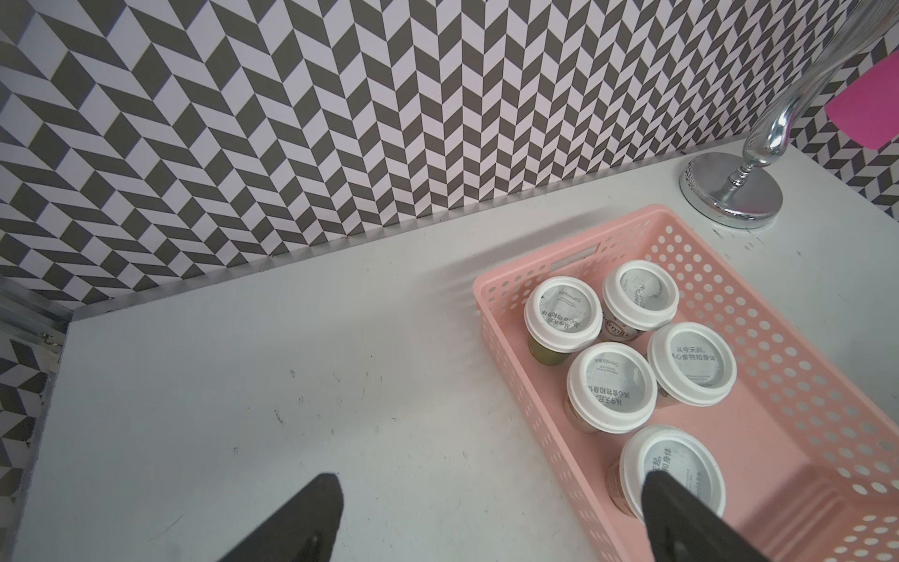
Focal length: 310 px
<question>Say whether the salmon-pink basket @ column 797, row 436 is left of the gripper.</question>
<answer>No</answer>
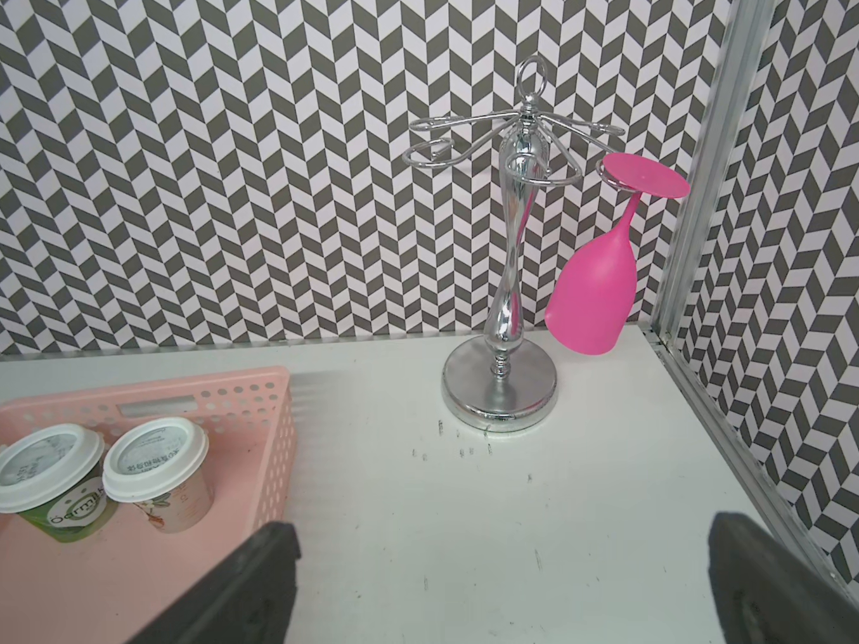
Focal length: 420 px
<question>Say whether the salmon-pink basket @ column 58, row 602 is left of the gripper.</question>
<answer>Yes</answer>
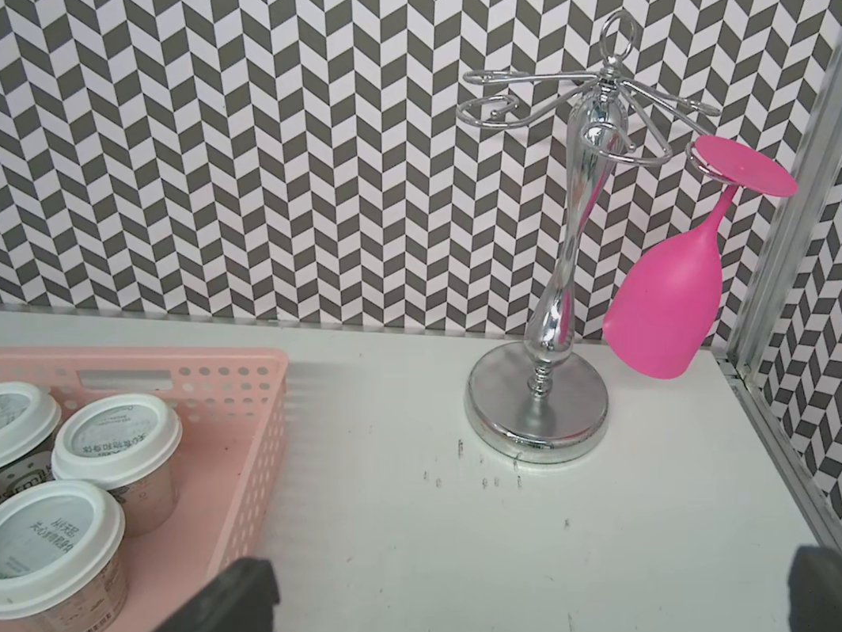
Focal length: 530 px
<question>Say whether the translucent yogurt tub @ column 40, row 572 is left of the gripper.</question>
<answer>Yes</answer>
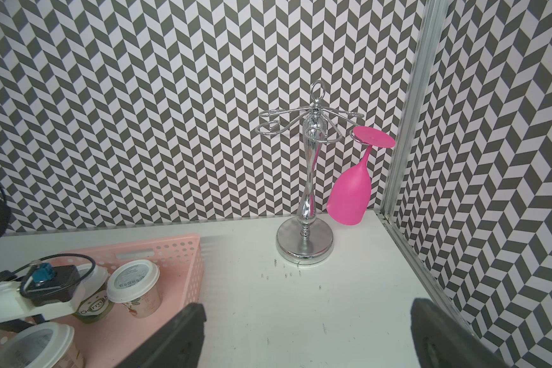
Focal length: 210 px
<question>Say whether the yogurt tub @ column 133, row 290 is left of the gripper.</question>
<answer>Yes</answer>
